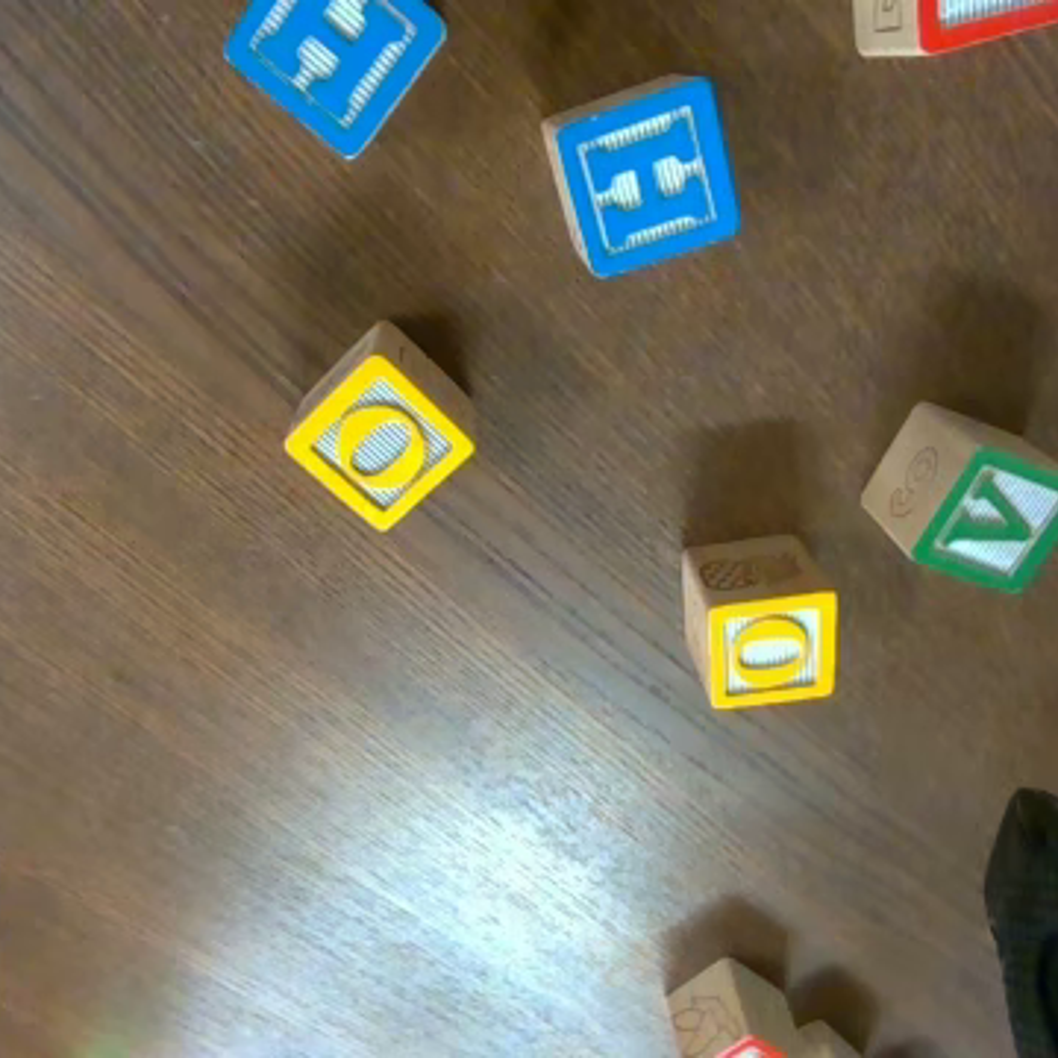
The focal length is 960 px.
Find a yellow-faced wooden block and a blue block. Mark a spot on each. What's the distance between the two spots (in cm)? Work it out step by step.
Yellow-faced wooden block: pixel (756, 589), depth ~ 22.8 cm
Blue block: pixel (645, 171), depth ~ 18.2 cm
Offset in the image plane ~ 9.0 cm
Depth offset = 22.8 - 18.2 = 4.6 cm
Straight-line distance = sqrt(offset in the image plane**2 + depth offset**2) = sqrt(9.0**2 + 4.6**2) = 10.1 cm
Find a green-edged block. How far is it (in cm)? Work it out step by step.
Pixel: (1018, 501)
Opposite edges: (965, 578), (1038, 464)
Size in the image = sqrt((1038 - 965)**2 + (578 - 464)**2) = 135 px
Real size ~ 3.0 cm
Depth = focal length * real size / size in the image = 960 * 3.0 / 135 = 21.3 cm
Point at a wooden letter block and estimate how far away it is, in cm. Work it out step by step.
Pixel: (383, 415)
Opposite edges: (327, 374), (437, 484)
Size in the image = sqrt((437 - 327)**2 + (484 - 374)**2) = 156 px
Real size ~ 3.4 cm
Depth = focal length * real size / size in the image = 960 * 3.4 / 156 = 20.9 cm
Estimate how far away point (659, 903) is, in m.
0.307
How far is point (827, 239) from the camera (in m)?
0.217
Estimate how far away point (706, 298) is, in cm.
22.3
